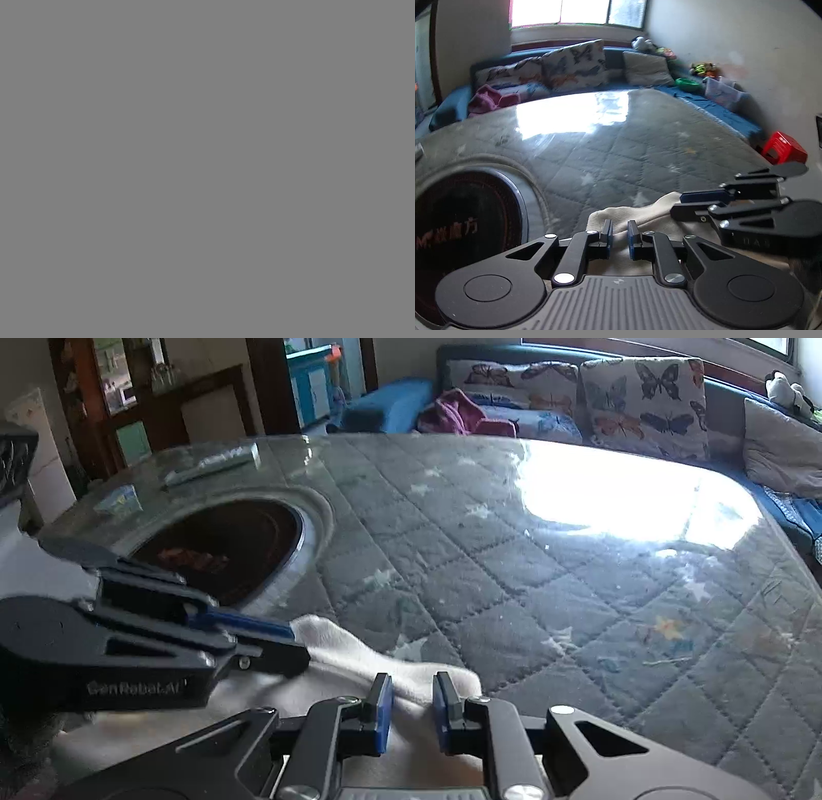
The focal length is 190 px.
How far are the quilted grey table cover at x=619, y=157 and the cream garment at x=644, y=216 from each other? Answer in a sentence. It's about 13.0 centimeters.
Which is the closer of the two, the round dark inset at x=466, y=223 or the spot at pixel x=547, y=130? Answer in a sentence. The round dark inset at x=466, y=223 is nearer the lens.
If I drew a straight line from the spot at pixel x=547, y=130 to the round dark inset at x=466, y=223, how long would it be? Tell me briefly. roughly 22.0 centimeters
I'm trying to tell which is farther from the camera, the spot at pixel x=580, y=243 or the quilted grey table cover at x=619, y=157. Answer in a sentence. The quilted grey table cover at x=619, y=157 sits farther back.
Would the spot at pixel x=523, y=54 be farther from the viewpoint than the cream garment at x=644, y=216? Yes or no? yes
